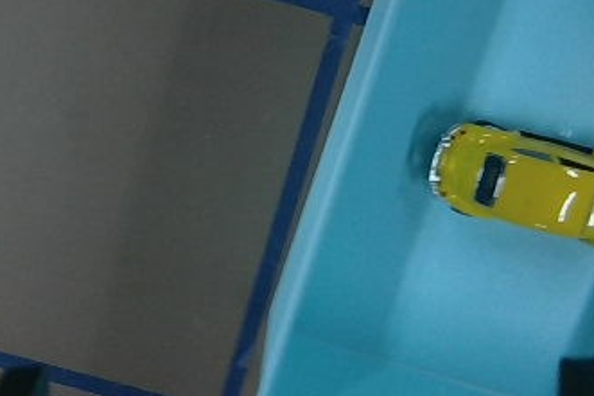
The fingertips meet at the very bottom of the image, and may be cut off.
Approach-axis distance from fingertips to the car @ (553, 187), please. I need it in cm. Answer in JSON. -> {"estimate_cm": 23.9}
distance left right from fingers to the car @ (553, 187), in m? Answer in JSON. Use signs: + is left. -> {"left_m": -0.139}
